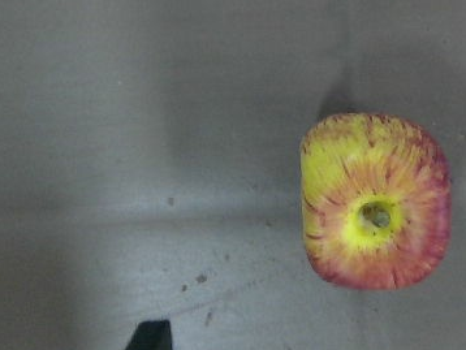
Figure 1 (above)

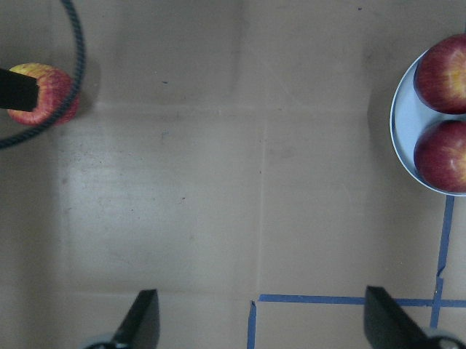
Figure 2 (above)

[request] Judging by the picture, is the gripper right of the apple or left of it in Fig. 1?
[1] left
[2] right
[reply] 1
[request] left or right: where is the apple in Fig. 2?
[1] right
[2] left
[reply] 1
